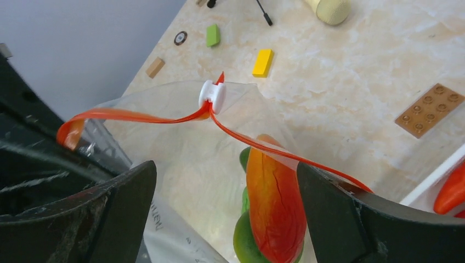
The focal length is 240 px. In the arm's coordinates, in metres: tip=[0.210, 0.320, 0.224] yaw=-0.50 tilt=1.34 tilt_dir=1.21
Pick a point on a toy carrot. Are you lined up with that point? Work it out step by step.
Toy carrot: at (451, 196)
Going straight down, the gripper lands at: (264, 185)
Gap right in the picture: about 0.146 m
Gap up in the picture: about -0.004 m
Picture right, in the arm's axes = (cos(yaw), sin(yaw)) = (cos(-0.50), sin(-0.50)) = (0.878, -0.479)
Picture up, in the arm's axes = (-sin(yaw), cos(yaw)) = (0.479, 0.878)
Move = gap right * picture right + gap up * picture up = 0.146 * (0.878, -0.479) + (-0.004) * (0.479, 0.878) = (0.126, -0.073) m
Goal = tip + move = (0.210, 0.320) + (0.126, -0.073) = (0.336, 0.247) m
Distance to move = sqrt(0.126^2 + (-0.073)^2) = 0.146 m
Lined up (within 0.02 m)? 0.146 >= 0.02, so no
